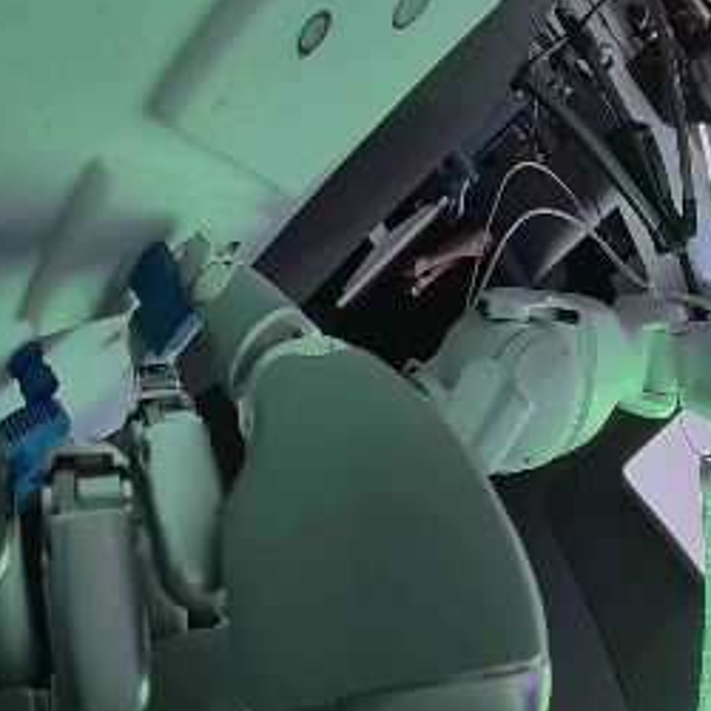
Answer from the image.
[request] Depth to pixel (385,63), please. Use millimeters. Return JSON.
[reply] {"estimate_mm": 151}
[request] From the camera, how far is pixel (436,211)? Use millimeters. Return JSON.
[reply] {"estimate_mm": 1485}
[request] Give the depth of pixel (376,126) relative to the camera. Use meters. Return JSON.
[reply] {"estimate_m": 0.234}
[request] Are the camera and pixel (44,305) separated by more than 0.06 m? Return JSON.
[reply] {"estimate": true}
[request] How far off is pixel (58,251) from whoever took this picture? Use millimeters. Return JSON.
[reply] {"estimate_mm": 80}
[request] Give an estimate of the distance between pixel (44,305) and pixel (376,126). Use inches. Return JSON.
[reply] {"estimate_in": 8.3}
